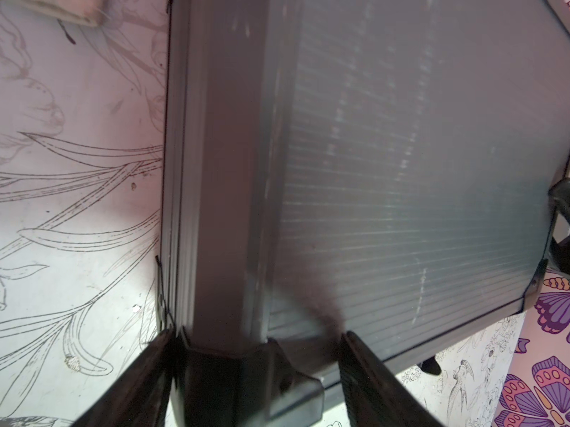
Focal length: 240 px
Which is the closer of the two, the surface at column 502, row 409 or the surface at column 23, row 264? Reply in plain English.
The nearer one is the surface at column 23, row 264.
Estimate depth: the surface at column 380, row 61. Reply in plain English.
About 79 mm.
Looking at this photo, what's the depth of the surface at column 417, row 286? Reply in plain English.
That's 118 mm.
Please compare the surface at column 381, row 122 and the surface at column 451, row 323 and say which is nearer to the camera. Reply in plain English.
Going with the surface at column 381, row 122.
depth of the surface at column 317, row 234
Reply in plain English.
Depth: 78 mm.
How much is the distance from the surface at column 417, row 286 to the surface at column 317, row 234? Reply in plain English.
Roughly 69 mm in a straight line.
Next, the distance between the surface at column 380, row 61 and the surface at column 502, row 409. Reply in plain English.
Approximately 914 mm.
